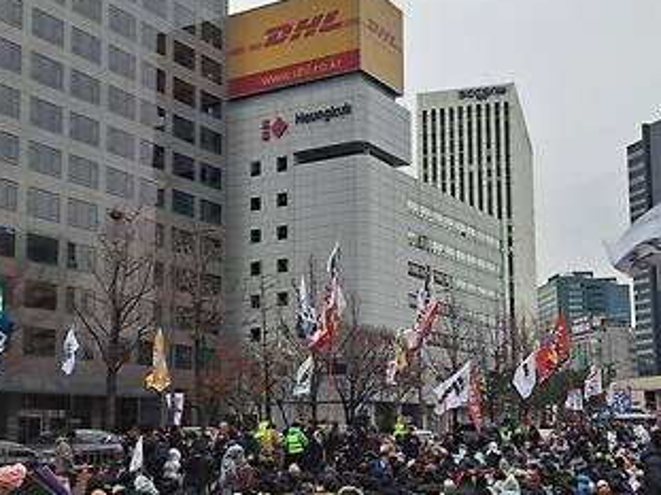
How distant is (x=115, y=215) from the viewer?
134ft

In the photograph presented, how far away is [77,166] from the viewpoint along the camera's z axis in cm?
6663

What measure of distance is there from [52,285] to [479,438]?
41079 millimetres

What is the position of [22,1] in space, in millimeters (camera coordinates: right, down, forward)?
(-20417, -16242, 64590)

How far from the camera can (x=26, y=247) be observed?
61.2 meters

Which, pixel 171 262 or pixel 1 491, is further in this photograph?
pixel 171 262

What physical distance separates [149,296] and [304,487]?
167 feet

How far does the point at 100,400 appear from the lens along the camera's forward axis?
6539 cm

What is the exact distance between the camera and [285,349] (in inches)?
2626

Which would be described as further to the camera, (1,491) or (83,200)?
(83,200)

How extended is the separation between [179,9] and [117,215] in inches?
1740

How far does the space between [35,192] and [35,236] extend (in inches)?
116

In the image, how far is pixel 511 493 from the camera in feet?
45.3

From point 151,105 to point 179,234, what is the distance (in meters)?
10.3

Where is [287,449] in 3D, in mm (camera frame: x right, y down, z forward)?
(-1007, 4766, 22489)

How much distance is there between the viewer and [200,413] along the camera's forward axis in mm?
62558

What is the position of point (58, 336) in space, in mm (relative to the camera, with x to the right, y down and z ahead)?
(-17354, 5716, 60978)

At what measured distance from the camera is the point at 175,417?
29.5m

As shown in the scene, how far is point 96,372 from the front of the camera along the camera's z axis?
6432cm

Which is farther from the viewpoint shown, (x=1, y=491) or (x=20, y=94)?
(x=20, y=94)

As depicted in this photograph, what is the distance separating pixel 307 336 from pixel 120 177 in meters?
40.0
